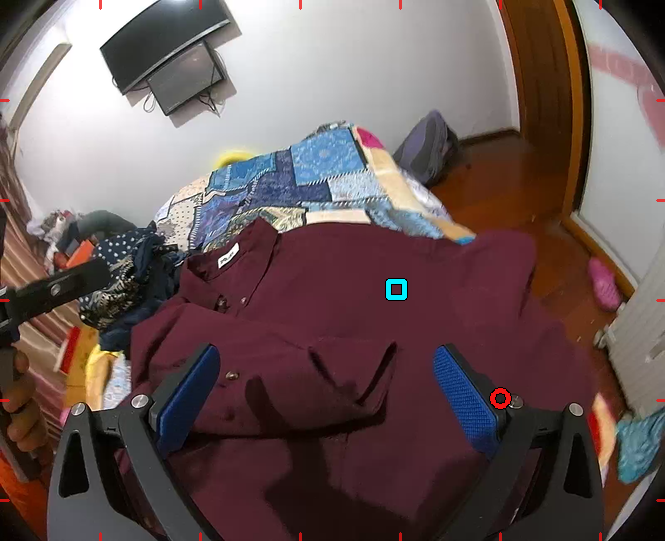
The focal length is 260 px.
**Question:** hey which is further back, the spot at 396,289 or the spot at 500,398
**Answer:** the spot at 396,289

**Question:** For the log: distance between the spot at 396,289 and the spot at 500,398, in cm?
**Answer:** 17.9 centimetres

